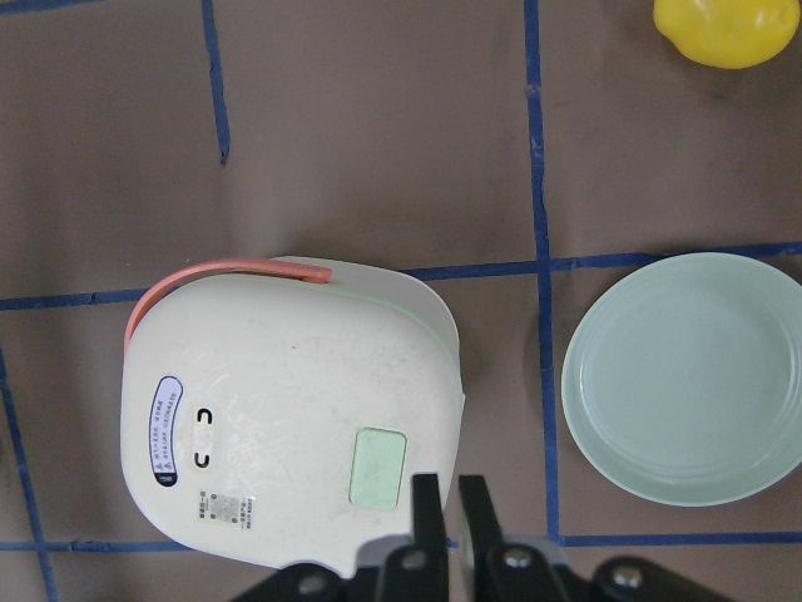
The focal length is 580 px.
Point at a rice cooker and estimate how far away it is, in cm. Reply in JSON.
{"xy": [288, 401], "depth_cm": 29.7}
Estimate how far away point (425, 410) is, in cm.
29.5
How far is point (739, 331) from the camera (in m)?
0.436
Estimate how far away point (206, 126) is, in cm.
46.1
